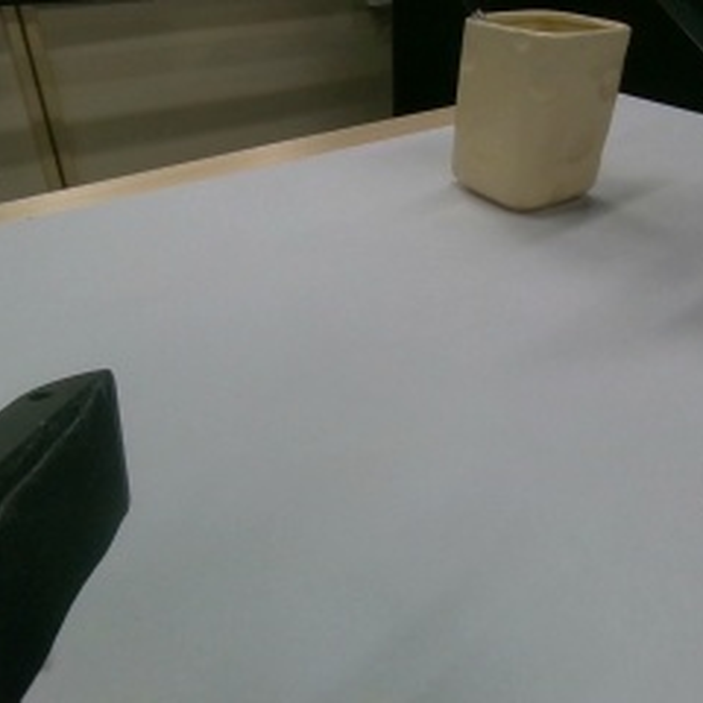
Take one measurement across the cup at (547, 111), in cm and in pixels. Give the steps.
Real span ≈ 9.8 cm
Endpoints: (457, 100), (611, 120)
Span in the image = √((611 - 457)² + (120 - 100)²) = 155 px
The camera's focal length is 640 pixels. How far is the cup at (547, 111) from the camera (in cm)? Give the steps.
Depth = focal length × real span / span in the image = 640 × 9.8 / 155 = 40.5 cm
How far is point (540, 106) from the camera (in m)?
0.375
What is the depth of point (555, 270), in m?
0.357
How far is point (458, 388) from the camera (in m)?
0.271
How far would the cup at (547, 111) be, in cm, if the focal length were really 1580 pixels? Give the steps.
Depth = focal length × real span / span in the image = 1580 × 9.8 / 155 = 99.9 cm
